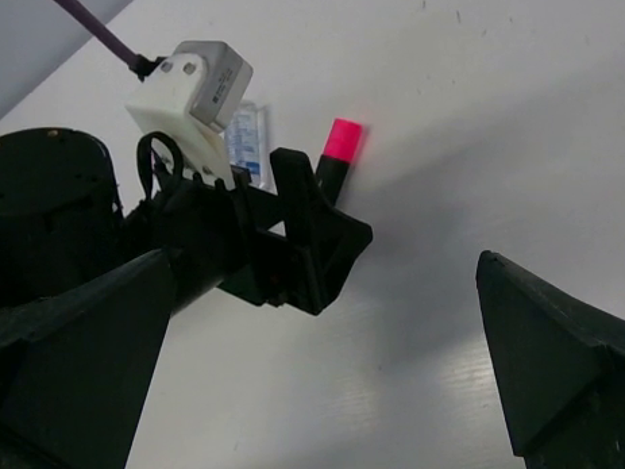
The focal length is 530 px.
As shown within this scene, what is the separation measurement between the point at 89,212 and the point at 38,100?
73.7 centimetres

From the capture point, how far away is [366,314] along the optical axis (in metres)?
0.385

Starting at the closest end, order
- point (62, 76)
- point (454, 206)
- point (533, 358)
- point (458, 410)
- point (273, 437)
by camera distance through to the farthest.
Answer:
point (533, 358) < point (458, 410) < point (454, 206) < point (273, 437) < point (62, 76)

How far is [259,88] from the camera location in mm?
512

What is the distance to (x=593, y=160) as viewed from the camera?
12.14 inches

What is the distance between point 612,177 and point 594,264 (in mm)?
53

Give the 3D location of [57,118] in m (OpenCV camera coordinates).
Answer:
(-0.368, -0.168, 0.773)

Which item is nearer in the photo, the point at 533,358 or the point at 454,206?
the point at 533,358

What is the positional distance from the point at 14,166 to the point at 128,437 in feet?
0.422

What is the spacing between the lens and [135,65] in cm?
27.4

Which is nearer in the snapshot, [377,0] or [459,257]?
[459,257]

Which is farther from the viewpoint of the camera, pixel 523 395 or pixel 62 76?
pixel 62 76

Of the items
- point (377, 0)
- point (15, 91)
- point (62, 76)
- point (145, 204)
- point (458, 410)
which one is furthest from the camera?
point (15, 91)

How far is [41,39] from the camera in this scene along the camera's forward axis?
77.9cm

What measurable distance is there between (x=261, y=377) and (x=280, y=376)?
20mm

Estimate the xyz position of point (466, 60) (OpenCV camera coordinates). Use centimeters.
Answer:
(11.4, -12.8, 37.7)

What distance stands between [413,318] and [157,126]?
8.13 inches

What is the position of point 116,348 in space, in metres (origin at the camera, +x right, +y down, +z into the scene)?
(-0.042, 0.024, 0.118)

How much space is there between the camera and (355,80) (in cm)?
43.9

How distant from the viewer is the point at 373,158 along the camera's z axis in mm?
411

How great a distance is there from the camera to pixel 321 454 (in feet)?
1.259

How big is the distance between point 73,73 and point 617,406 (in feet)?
2.769

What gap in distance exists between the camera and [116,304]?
117mm
